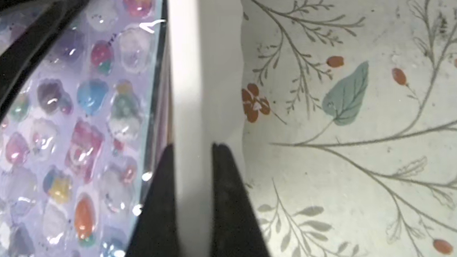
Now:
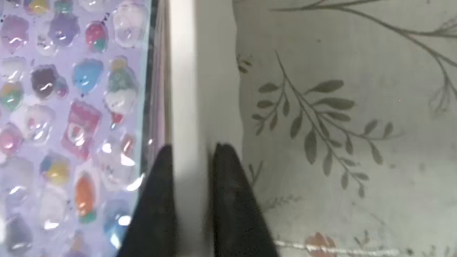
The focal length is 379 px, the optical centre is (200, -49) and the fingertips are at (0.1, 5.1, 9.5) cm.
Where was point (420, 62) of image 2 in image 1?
[381, 198]
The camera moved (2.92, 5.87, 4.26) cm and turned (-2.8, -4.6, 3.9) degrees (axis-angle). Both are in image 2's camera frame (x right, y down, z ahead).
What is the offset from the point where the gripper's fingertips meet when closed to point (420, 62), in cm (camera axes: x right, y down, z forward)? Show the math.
Match in image 1: (381, 198)
Lens distortion: small, but non-square pixels can throw off triangulation
Depth by eye ~ 13.9 cm
Right of the camera ~ 8.1 cm
Down from the camera ~ 3.8 cm
Offset = (right, down, depth) - fingertips = (8.1, 3.8, 13.9) - (0.1, 5.1, 9.5) = (8.0, -1.3, 4.4) cm
Between the fingers? no
